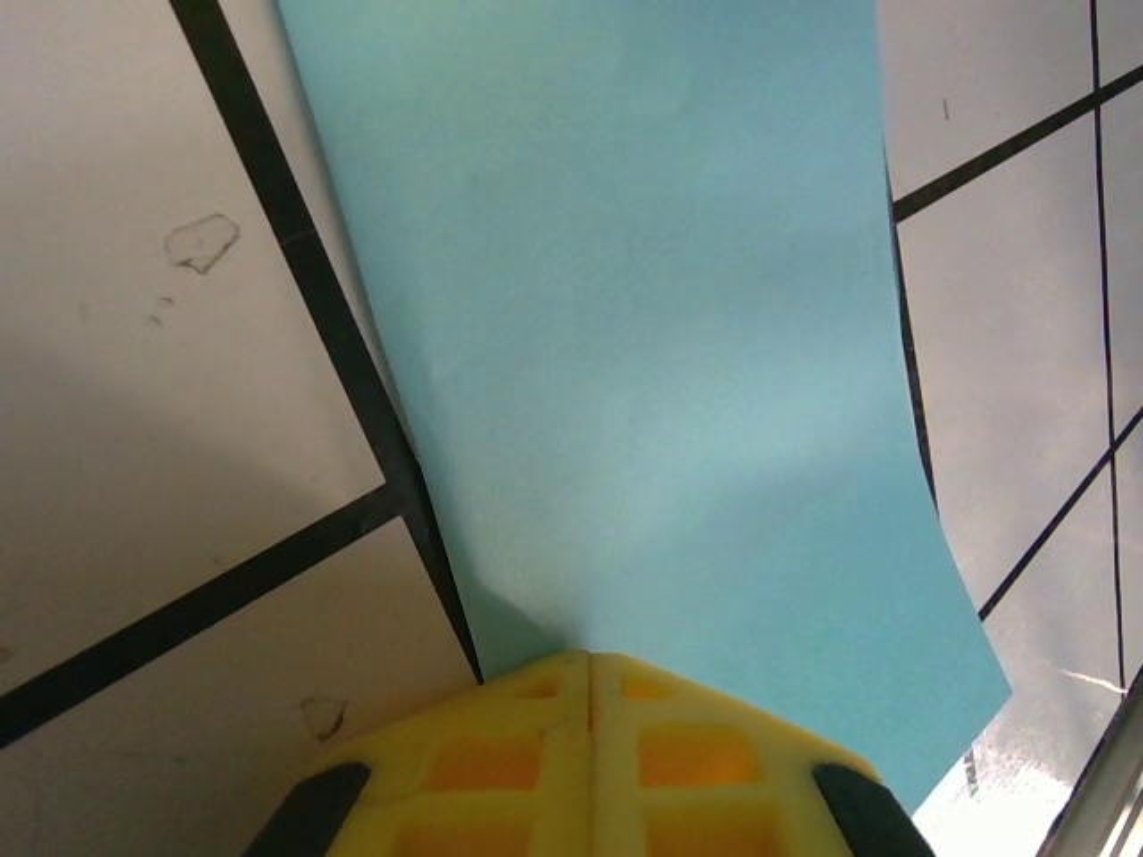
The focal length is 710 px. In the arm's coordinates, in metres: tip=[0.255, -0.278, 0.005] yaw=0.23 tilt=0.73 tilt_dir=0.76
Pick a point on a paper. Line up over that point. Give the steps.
Paper: pixel (617, 213)
Going straight down, the gripper lands at: (576, 688)
Error right in the picture ~ 0.005 m
Error up in the picture ~ 0.062 m
Picture right, in the arm's axes = (cos(yaw), sin(yaw)) = (cos(0.23), sin(0.23)) = (0.974, 0.228)
Picture up, in the arm's axes = (-sin(yaw), cos(yaw)) = (-0.228, 0.974)
Move = error right * picture right + error up * picture up = 0.005 * (0.974, 0.228) + 0.062 * (-0.228, 0.974) = (-0.009, 0.062) m
New position = tip + move = (0.255, -0.278) + (-0.009, 0.062) = (0.246, -0.216) m
Distance to move = sqrt((-0.009)**2 + 0.062**2) = 0.063 m
Lined up before moving (within 0.02 m)? 0.063 >= 0.02, so no
